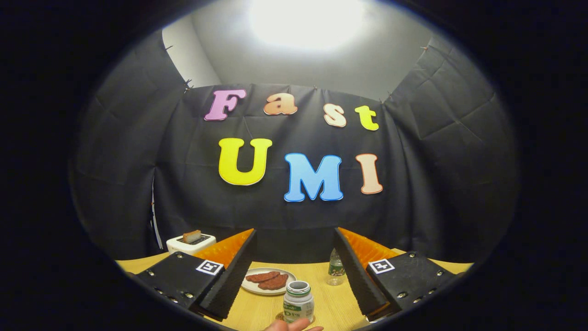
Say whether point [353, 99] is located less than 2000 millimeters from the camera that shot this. Yes.
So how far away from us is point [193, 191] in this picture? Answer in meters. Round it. The z-distance from the camera to point [193, 191] is 0.70 meters.
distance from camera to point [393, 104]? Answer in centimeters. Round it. Point [393, 104] appears at a camera distance of 108 centimeters.
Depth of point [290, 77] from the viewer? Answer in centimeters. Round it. Seen from the camera, point [290, 77] lies at a depth of 144 centimeters.
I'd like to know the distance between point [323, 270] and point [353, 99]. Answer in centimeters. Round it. Measured in 3D, the distance from point [323, 270] to point [353, 99] is 140 centimeters.
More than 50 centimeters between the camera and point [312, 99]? Yes.
